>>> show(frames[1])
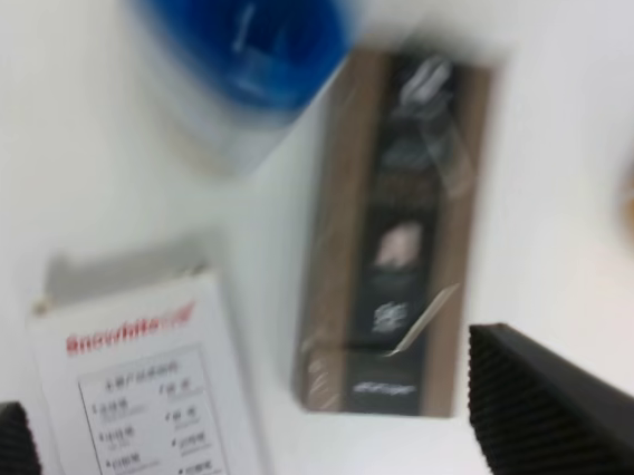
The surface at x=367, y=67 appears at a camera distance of 31.8 cm.
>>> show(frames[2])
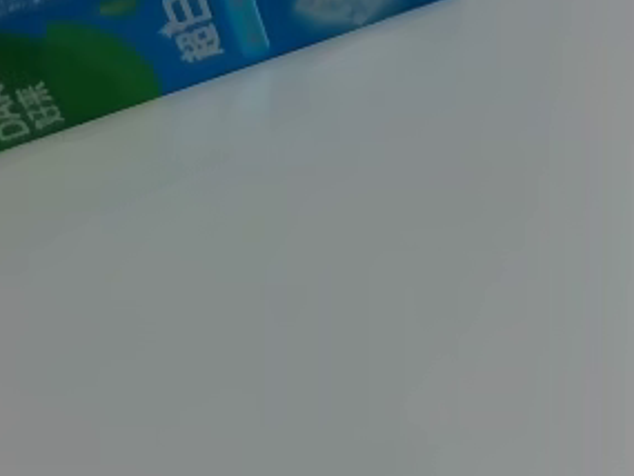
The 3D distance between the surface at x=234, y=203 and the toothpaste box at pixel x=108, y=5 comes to 7.5 cm.
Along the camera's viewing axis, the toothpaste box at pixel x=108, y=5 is 43.4 cm out.
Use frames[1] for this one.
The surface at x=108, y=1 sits 31.2 cm from the camera.
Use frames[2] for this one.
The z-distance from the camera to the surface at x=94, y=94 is 45.8 cm.
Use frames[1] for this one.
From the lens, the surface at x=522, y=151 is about 36.0 cm away.
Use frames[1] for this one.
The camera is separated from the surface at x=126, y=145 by 30.8 cm.
